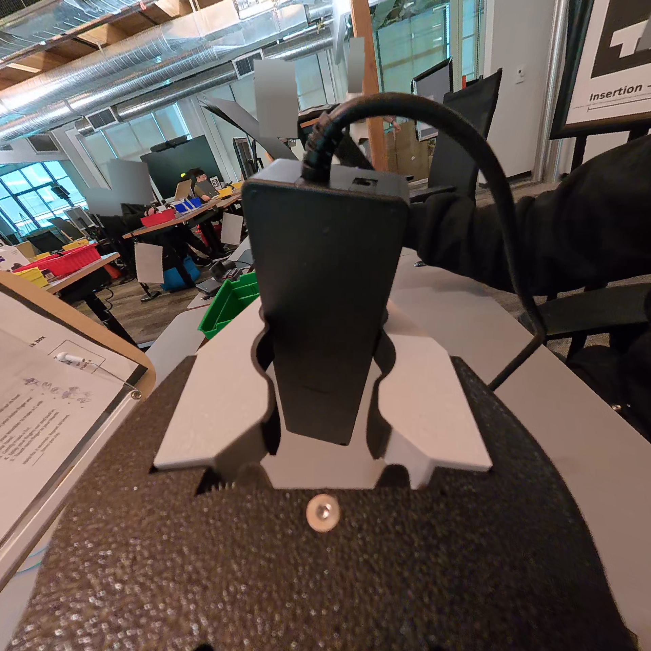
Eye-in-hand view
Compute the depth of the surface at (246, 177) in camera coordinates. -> 2.098 m.
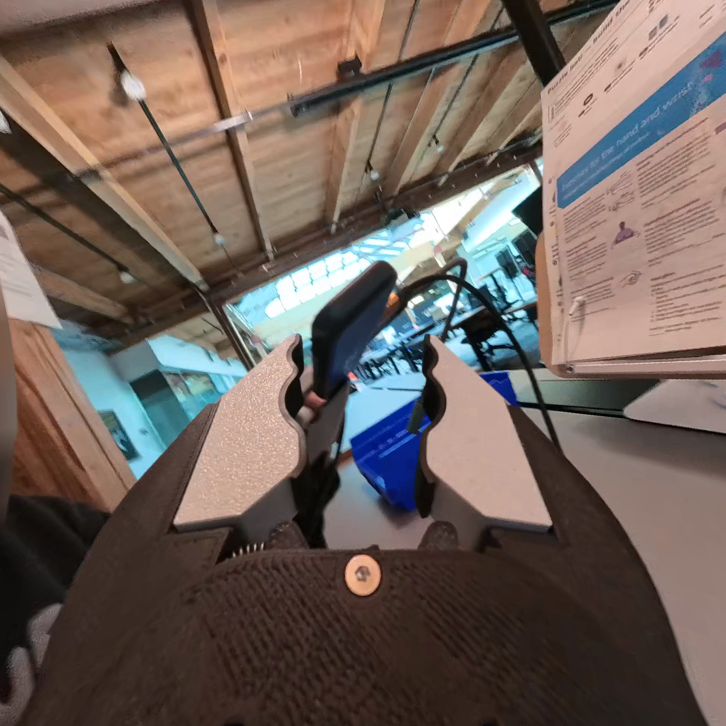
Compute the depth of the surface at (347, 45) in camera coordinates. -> 2.714 m.
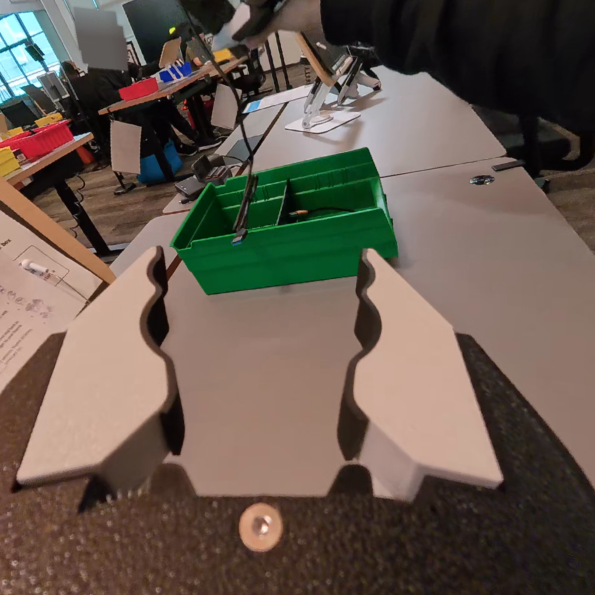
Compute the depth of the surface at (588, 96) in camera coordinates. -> 0.329 m.
